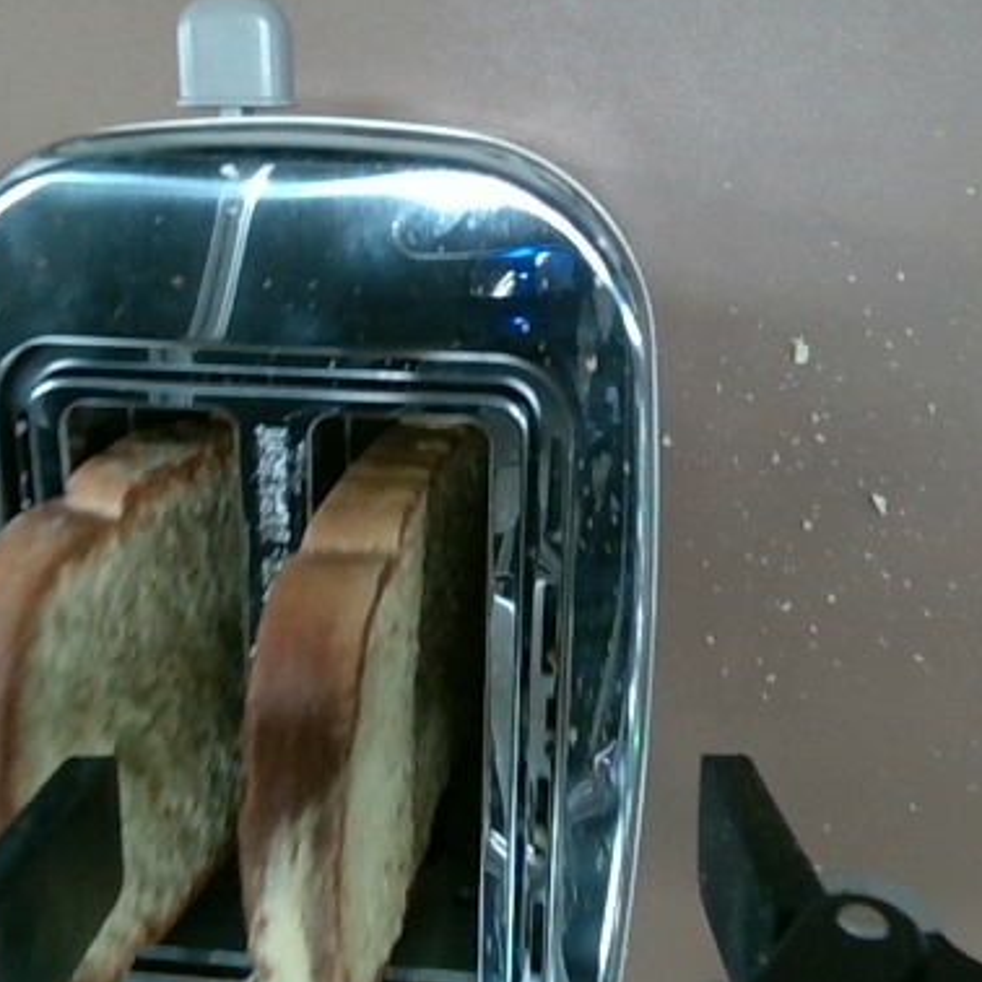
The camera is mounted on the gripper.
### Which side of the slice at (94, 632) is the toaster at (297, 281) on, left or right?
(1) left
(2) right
2

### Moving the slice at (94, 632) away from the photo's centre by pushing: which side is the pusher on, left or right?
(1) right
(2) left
1

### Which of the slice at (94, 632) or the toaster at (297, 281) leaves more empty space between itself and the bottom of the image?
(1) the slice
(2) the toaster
2

